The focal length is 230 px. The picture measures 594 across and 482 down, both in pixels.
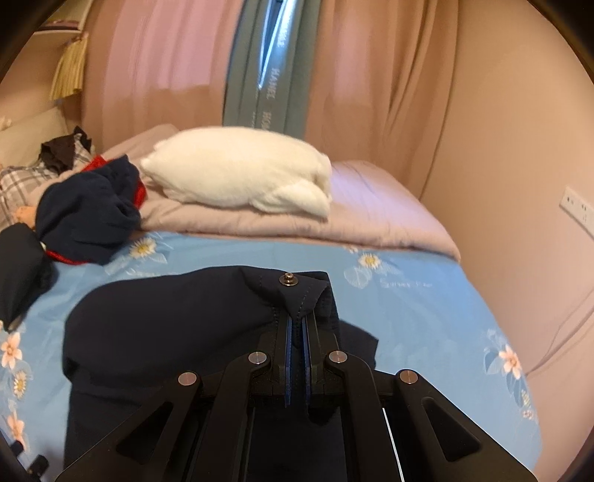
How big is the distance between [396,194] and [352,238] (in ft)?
1.205

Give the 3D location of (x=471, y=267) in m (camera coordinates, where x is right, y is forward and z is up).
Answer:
(0.907, 0.931, -0.069)

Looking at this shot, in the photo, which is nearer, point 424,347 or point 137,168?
point 424,347

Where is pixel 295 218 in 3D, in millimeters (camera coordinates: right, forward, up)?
(-3, 594, 95)

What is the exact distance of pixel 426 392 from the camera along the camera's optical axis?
0.182 feet

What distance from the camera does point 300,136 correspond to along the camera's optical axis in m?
1.121

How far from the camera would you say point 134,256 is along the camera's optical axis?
0.467 meters

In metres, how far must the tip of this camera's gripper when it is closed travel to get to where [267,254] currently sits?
0.434

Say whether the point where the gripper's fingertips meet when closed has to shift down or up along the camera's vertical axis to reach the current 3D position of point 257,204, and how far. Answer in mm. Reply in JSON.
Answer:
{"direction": "up", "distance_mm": 163}

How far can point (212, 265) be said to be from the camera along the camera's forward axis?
494mm

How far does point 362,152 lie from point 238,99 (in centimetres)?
75.2

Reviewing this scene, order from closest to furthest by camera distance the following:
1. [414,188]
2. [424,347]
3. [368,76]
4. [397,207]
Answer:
[424,347], [397,207], [368,76], [414,188]

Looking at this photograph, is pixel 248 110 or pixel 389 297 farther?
pixel 248 110

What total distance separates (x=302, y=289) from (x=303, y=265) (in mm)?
431

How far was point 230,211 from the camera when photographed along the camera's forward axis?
57.3 centimetres

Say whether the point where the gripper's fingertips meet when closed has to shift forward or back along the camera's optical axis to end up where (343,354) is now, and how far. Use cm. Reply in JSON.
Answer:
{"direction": "back", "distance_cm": 5.1}

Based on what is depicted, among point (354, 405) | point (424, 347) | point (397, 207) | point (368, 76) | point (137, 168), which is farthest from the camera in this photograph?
point (368, 76)

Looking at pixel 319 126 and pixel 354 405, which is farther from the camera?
pixel 319 126

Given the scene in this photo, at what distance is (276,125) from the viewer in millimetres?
1075

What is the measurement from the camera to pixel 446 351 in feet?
1.229

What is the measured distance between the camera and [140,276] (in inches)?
16.76

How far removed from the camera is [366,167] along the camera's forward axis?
1.027m

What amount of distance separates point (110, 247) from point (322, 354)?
22.78 inches

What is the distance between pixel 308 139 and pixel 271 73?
1.418 ft

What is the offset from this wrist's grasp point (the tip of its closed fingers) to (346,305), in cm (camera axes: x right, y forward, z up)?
(10.4, 33.4, -6.9)

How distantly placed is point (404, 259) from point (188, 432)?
67.4 centimetres

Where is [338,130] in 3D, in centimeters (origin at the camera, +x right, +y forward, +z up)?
(23.0, 111.7, 68.3)
